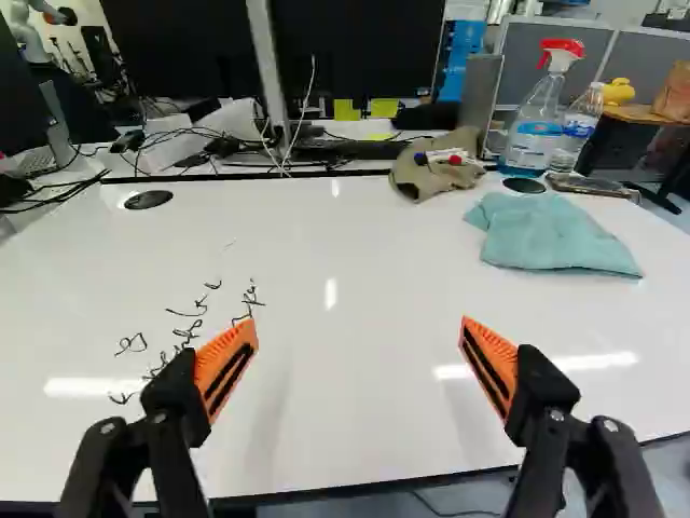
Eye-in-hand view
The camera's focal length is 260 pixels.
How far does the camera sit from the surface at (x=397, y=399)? 225 mm.
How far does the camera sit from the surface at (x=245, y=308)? 309 mm.
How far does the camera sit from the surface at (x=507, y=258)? 368 mm.
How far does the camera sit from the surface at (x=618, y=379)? 239 mm.
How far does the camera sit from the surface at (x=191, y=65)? 602 mm.
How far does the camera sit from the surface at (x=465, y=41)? 4043 mm.
